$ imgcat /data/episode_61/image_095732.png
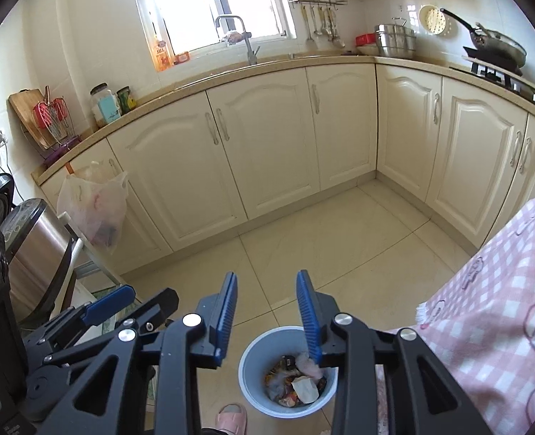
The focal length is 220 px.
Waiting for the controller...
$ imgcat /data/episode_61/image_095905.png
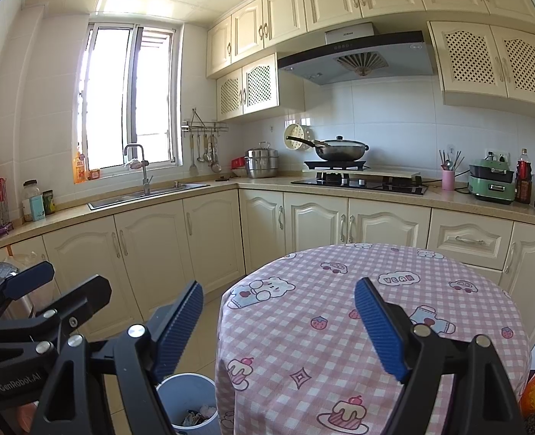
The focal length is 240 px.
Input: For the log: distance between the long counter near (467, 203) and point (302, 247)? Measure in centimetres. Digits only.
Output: 92.0
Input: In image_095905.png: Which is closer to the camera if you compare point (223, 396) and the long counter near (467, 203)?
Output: point (223, 396)
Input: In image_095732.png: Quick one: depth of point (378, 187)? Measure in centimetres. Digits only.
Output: 125.1
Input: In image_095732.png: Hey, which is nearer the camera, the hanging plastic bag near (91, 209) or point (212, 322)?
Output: point (212, 322)
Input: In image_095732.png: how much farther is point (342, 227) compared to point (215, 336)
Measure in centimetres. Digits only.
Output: 100.8
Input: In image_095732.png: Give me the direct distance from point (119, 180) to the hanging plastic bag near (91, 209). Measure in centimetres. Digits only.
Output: 15.7
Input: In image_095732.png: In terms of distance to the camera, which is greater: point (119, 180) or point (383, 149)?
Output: point (383, 149)
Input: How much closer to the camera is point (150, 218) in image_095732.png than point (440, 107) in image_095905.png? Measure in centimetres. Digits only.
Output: 14.5
